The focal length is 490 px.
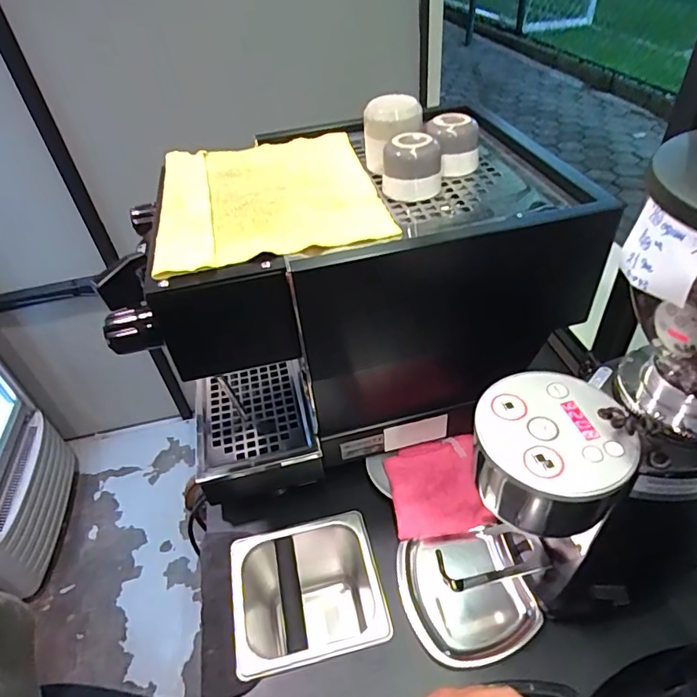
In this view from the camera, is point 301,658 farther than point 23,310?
No

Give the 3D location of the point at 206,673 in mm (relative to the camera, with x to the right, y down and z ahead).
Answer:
(-154, 354, 532)

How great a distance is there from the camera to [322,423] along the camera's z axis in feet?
2.04

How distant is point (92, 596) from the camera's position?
153.4 centimetres

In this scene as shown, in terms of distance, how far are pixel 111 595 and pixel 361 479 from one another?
128.8 cm

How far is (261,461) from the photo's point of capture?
0.63m

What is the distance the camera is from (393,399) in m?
0.61

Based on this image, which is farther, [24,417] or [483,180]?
[24,417]

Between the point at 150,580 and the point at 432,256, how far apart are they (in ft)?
5.05

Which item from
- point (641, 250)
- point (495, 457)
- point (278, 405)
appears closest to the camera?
point (641, 250)

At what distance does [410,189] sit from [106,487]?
1.72 metres

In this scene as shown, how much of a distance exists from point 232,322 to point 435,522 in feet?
1.20

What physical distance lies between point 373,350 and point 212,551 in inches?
13.71

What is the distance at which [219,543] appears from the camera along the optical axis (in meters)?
0.64

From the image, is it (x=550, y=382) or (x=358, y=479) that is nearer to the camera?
(x=550, y=382)

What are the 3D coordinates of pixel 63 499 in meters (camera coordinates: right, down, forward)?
(-1.053, 0.558, 1.802)

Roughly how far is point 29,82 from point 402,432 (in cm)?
109.1

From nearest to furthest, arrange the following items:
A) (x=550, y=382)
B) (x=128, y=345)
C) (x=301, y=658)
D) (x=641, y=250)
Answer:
1. (x=641, y=250)
2. (x=550, y=382)
3. (x=128, y=345)
4. (x=301, y=658)

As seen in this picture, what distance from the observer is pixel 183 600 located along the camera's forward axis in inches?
59.15

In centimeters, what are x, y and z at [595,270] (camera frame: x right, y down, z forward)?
(25.3, -8.0, 50.1)

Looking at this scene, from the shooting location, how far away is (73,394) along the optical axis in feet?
5.79

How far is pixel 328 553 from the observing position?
2.340 ft

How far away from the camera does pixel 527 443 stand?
1.254 ft
